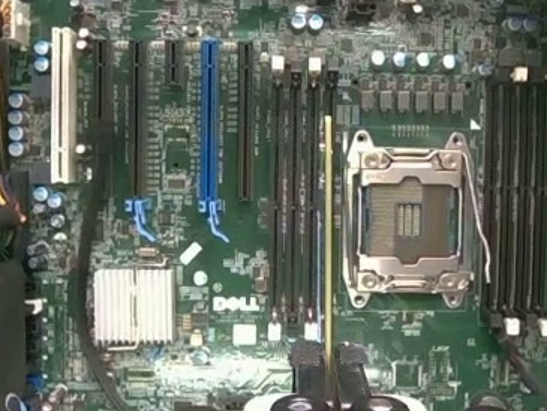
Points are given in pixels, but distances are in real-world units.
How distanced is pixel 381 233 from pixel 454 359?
0.089 meters

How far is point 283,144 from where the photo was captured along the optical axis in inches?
13.41

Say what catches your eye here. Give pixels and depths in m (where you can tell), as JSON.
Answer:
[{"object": "ram", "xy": [330, 221]}, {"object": "empty processor socket", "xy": [409, 221], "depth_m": 0.342}]

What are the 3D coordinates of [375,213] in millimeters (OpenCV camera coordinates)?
(59, 5, 342)

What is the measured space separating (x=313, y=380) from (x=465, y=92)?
25.5cm

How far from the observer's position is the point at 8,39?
1.041 ft

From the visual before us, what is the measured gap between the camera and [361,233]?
0.343 m

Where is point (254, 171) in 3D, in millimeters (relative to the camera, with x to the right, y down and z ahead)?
(-11, -20, 343)

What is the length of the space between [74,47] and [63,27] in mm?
12

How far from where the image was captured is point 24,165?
34.3cm

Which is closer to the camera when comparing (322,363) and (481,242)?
(322,363)

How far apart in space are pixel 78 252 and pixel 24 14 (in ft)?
0.451

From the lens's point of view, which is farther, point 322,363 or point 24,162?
point 24,162

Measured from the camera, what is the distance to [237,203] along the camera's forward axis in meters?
0.345

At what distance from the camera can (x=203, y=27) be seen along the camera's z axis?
1.110ft

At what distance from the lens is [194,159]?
344 millimetres

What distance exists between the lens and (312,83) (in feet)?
1.093

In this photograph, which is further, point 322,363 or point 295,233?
point 295,233
